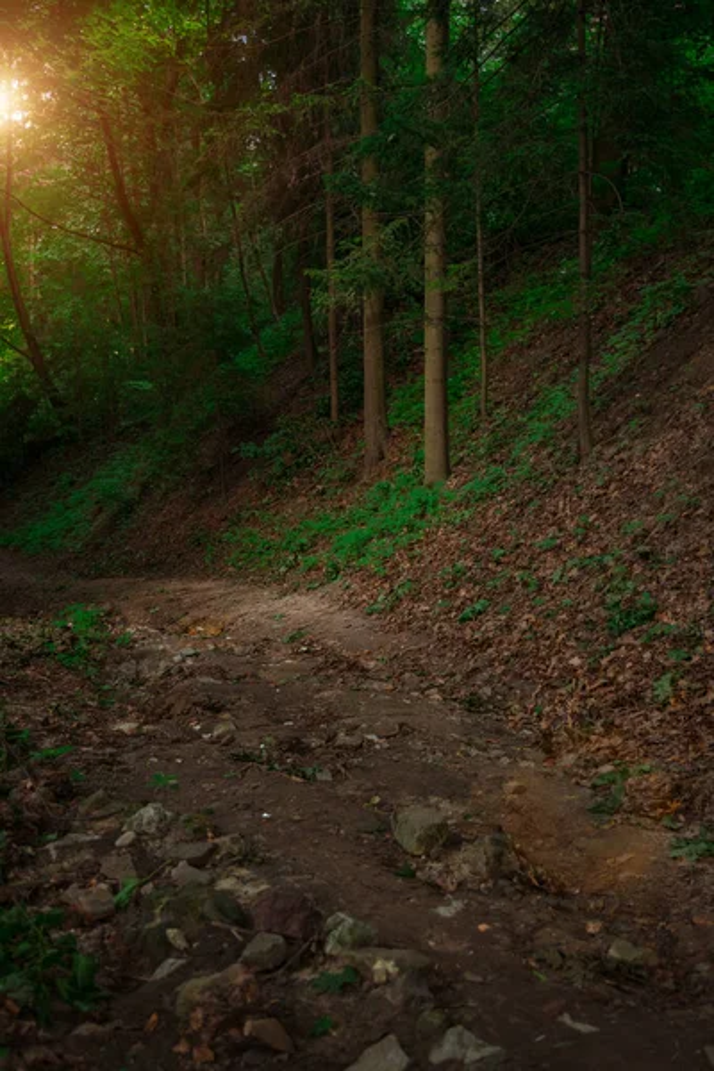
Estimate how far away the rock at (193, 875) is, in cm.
383.0
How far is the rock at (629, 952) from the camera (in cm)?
328.9
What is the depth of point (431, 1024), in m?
2.80
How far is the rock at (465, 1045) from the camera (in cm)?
265.4
